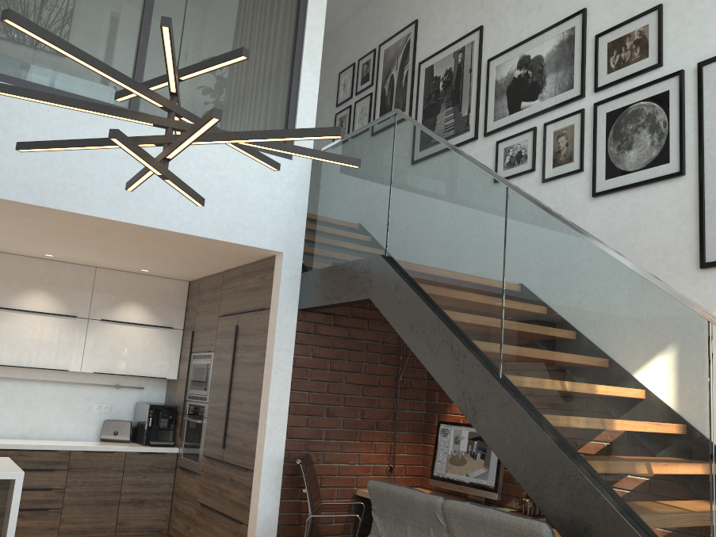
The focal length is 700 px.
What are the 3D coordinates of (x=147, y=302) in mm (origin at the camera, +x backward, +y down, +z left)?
(-6622, 322, 1961)

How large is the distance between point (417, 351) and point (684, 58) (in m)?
2.31

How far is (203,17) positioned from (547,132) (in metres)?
2.57

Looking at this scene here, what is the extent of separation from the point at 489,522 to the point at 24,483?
4289 mm

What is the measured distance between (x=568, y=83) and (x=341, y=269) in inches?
79.5

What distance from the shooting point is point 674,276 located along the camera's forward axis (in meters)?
3.87

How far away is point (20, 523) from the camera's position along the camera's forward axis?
564 cm

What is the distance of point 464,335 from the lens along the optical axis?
355cm

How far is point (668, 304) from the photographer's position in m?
2.58

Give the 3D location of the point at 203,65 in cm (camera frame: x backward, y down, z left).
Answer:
(-201, -58, 44)

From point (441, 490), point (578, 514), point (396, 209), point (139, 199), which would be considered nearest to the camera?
point (578, 514)

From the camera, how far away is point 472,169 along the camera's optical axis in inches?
146

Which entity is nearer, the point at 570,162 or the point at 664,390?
the point at 664,390

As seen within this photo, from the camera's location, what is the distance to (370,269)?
14.2 feet

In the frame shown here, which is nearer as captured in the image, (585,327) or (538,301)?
(585,327)

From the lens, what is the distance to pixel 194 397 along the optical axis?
6.21 metres

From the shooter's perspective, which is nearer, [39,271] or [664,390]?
[664,390]

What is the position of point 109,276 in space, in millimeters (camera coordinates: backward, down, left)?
(-6466, 76, 2265)

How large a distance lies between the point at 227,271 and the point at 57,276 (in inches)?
60.4

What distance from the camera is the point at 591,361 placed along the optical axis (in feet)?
9.31

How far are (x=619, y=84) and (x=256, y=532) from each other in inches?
149

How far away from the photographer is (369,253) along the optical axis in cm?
447

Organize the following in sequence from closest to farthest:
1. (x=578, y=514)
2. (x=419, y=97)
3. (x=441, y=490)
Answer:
1. (x=578, y=514)
2. (x=441, y=490)
3. (x=419, y=97)
